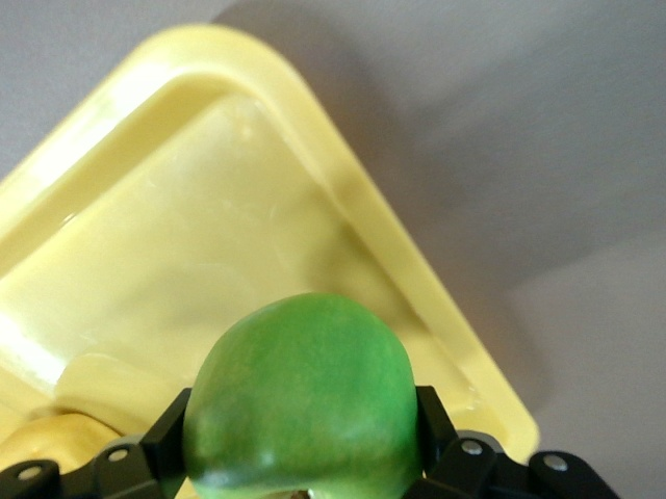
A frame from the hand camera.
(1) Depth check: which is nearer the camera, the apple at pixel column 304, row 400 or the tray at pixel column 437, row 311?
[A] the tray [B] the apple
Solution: B
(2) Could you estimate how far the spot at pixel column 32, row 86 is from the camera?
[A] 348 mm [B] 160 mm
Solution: B
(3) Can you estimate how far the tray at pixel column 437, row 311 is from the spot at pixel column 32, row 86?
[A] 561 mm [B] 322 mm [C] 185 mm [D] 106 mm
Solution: C
